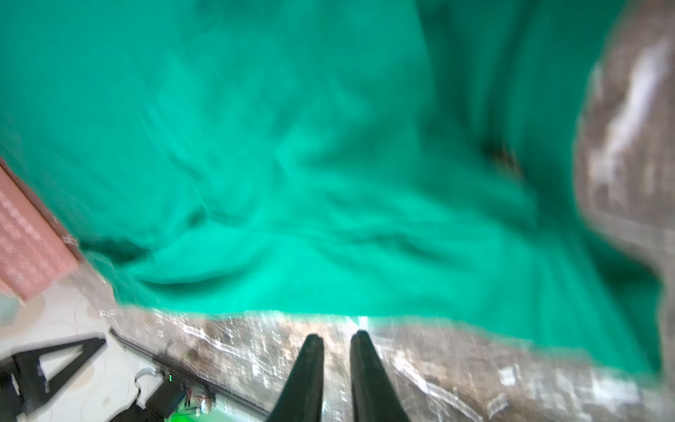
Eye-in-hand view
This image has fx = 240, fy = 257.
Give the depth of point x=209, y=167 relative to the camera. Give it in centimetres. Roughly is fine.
approximately 16 centimetres

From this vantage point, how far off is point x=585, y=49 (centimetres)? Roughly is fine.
approximately 8 centimetres

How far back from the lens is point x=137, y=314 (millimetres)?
approximately 461 millimetres

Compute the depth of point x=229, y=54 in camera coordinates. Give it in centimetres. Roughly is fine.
approximately 12 centimetres

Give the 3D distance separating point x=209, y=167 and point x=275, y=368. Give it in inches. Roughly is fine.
approximately 10 inches

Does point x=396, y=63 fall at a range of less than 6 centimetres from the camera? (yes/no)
no

